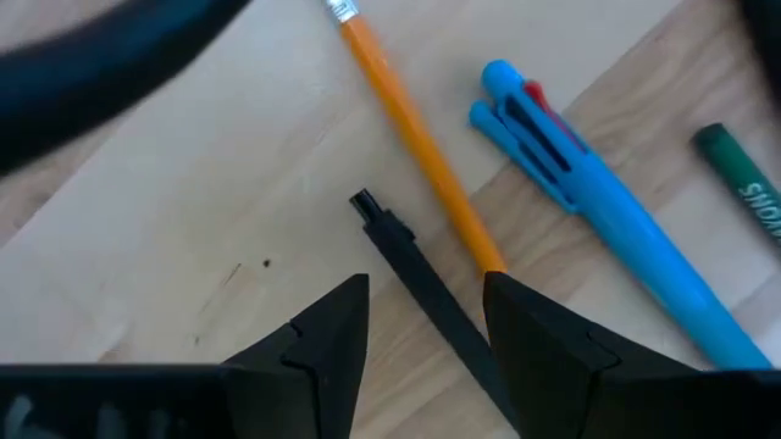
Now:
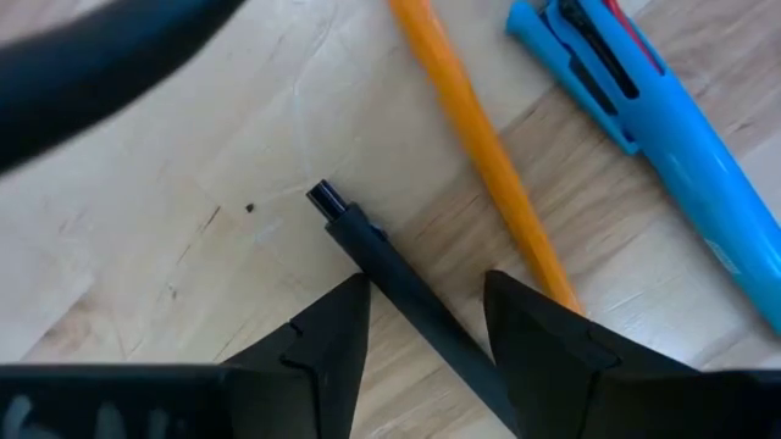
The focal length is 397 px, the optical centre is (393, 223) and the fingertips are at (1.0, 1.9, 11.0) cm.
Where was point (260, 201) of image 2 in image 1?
[275, 258]
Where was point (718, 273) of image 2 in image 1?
[654, 309]
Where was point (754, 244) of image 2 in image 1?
[672, 281]
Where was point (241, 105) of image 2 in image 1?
[261, 186]
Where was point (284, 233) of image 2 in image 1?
[295, 283]
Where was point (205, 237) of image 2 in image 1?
[226, 290]
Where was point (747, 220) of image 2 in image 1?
[664, 262]
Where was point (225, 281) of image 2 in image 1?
[242, 326]
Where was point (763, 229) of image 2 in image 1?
[678, 267]
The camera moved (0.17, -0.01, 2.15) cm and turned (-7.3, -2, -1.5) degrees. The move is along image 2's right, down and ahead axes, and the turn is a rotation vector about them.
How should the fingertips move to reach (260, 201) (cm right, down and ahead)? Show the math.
In image 1: (275, 258)
Lens distortion: small
Without the rotation = (275, 258) rotated by (7.3, 2, 1.5) degrees = (290, 204)
Disparity in x = 290 - 260 = 30 px
Pixels from centre = 290 - 393 = -103 px
Depth = (focal length × move right - pixels from centre × move ahead) / disparity = (397 × 0.17 - (-103) × 2.15) / 30 = (67.49 - (-221.45)) / 30 = 288.94 / 30 = 9.6 cm
Right of the camera = (x - centre x) × depth / focal length = (260 - 393) × 9.6 / 397 = -3.2 cm
Down from the camera = (y - centre y) × depth / focal length = (201 - 223) × 9.6 / 397 = -0.5 cm
Offset = (right, down, depth) - fingertips = (-3.2, -0.5, 9.6) - (1.0, 1.9, 11.0) = (-4.2, -2.4, -1.4) cm
Between the fingers? no
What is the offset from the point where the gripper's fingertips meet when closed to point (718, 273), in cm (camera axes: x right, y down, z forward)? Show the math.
In image 1: (654, 309)
Lens distortion: small
Without the rotation = (654, 309) rotated by (7.3, 2, 1.5) degrees = (667, 266)
Disparity in x = 667 - 718 = -51 px
Pixels from centre = 667 - 393 = 274 px
Depth = (focal length × move right - pixels from centre × move ahead) / disparity = (397 × 0.17 - 274 × 2.15) / (-51) = (67.49 - 589.1) / (-51) = -521.61 / (-51) = 10.2 cm
Right of the camera ≈ 8.5 cm
Down from the camera ≈ 1.3 cm
Offset = (right, down, depth) - fingertips = (8.5, 1.3, 10.2) - (1.0, 1.9, 11.0) = (7.5, -0.6, -0.8) cm
Between the fingers? no
